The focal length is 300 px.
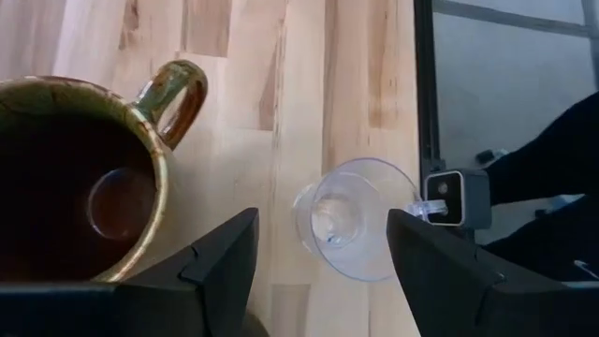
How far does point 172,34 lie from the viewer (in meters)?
0.26

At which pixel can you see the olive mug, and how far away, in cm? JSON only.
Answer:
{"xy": [80, 178], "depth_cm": 20.6}

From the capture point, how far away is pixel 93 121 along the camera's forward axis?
0.534 feet

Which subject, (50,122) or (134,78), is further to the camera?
(134,78)

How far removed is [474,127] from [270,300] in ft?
4.35

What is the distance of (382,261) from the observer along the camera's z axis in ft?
0.86

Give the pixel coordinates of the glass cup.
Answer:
(356, 217)

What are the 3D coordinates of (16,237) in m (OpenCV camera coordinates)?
(-0.155, 0.036, 0.163)

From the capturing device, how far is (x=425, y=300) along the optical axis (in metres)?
0.08

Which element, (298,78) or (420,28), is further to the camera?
(420,28)

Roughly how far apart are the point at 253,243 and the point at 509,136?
1.54 m

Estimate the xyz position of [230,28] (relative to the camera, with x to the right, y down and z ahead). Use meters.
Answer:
(-0.064, -0.129, 0.273)

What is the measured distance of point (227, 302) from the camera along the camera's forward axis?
0.07 meters

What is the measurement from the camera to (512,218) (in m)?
1.22

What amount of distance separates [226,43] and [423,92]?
19.3 centimetres

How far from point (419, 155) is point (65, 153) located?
0.898 feet

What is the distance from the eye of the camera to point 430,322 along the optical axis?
0.260 ft

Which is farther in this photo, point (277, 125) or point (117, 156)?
point (277, 125)

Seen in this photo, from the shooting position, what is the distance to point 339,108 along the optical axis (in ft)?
0.91
